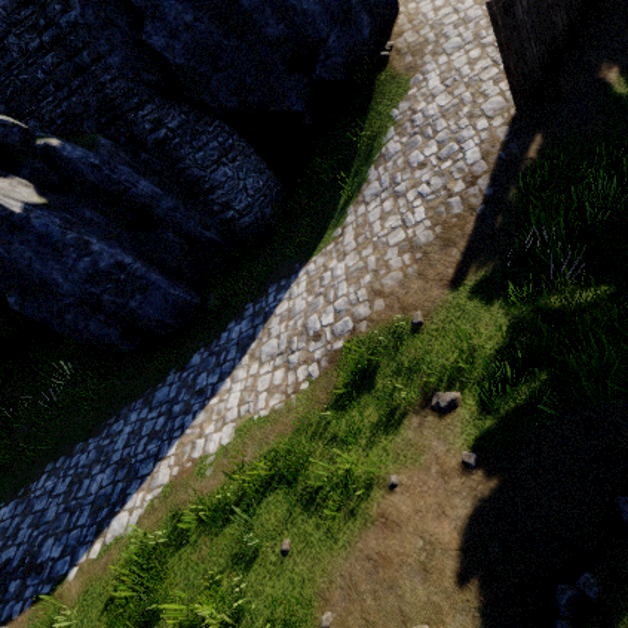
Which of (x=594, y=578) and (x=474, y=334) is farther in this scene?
(x=474, y=334)

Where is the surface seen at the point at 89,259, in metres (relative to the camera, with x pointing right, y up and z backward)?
(-4.84, 1.21, -10.28)

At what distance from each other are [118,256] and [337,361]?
585 centimetres

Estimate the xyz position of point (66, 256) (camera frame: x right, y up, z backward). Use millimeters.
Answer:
(-5246, 1248, -10074)

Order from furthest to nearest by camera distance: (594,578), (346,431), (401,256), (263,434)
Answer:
(401,256)
(263,434)
(346,431)
(594,578)

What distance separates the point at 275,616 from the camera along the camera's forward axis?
5737mm

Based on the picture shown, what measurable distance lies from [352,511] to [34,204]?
9.06m

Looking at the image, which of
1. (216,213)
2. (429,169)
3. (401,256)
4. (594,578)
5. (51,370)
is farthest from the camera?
(51,370)

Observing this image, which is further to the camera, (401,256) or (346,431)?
(401,256)

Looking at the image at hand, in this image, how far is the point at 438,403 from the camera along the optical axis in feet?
21.2

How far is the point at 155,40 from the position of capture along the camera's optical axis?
9.70 meters

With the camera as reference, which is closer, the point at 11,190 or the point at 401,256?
the point at 401,256

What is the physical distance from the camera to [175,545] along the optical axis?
724cm

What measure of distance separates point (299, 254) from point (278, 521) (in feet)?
19.8

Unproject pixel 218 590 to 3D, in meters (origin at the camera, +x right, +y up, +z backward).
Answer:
(-1.23, -3.58, -6.36)

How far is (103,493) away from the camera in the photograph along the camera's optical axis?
29.4 ft

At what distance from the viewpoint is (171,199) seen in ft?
39.1

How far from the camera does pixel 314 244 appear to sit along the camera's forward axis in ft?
35.1

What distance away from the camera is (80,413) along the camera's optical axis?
11.5m

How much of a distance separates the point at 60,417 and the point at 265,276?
6141 mm

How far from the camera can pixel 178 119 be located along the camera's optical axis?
1170 centimetres

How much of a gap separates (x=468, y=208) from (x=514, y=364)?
3071mm

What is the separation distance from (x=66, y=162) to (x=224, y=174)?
12.0ft
